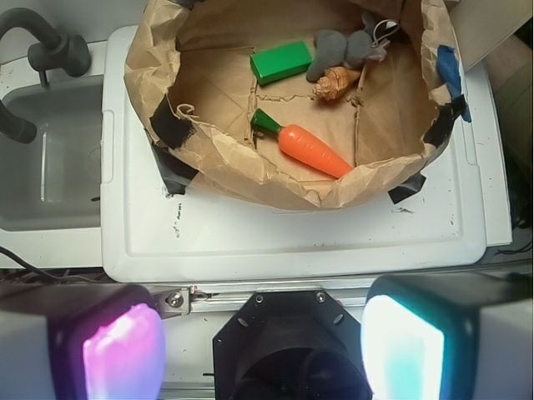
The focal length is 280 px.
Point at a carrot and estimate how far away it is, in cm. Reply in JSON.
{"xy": [303, 146], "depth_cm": 27.0}
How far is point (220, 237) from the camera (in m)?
0.299
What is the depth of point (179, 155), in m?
0.190
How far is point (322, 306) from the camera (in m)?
0.275
